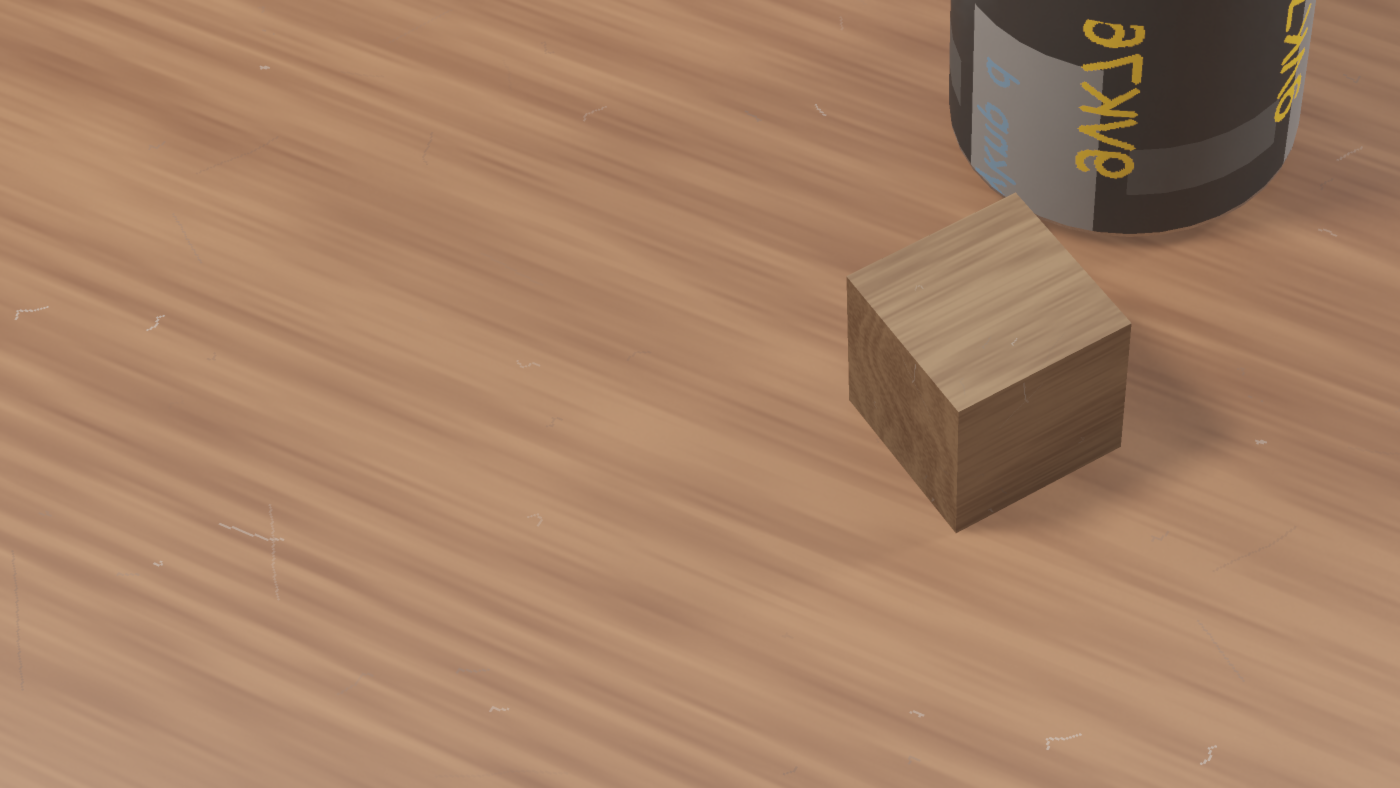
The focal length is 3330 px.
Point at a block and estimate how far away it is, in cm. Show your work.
Position in the image: (987, 361)
Endpoints: (925, 237), (1053, 481)
Size in pixels = √((1053 − 925)² + (481 − 237)²) = 276 px
True size ≈ 5.5 cm
Depth = focal length × true size ÷ size in pixels = 3330 × 5.5 ÷ 276 = 66.4 cm
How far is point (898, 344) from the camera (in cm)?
62.9
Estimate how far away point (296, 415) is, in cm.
67.3
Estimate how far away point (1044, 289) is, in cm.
63.4
